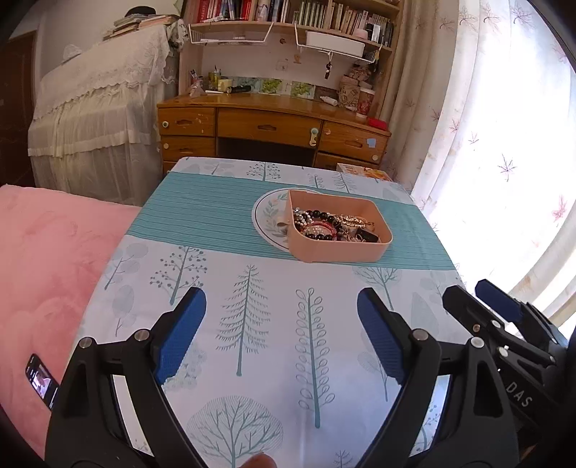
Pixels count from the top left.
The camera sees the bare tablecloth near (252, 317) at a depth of 10.3 in.
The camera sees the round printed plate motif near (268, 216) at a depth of 16.4 in.
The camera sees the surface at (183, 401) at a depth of 6.4 in.
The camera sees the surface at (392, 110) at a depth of 37.2 in.
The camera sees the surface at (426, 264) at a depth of 14.5 in.
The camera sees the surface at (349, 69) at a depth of 45.1 in.
